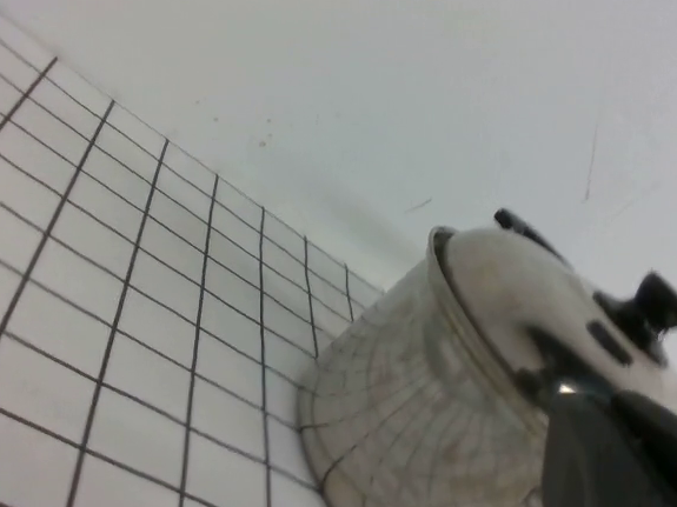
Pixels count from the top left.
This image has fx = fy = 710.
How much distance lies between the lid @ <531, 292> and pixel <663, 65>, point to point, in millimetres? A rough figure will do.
It comes to 331 mm.

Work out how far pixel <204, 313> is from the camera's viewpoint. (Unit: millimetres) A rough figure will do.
It's 441 mm away.

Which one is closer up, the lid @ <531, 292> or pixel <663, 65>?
I'd say the lid @ <531, 292>.

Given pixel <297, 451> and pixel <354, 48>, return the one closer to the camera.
Pixel <297, 451>, it seems.

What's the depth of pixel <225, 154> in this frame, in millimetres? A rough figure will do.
Its depth is about 616 mm.

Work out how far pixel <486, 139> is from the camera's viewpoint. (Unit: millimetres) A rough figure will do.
Close to 631 mm.

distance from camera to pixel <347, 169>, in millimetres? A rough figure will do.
Roughly 639 mm.

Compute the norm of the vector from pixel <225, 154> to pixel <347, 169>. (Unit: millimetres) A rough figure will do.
Just about 109 mm.

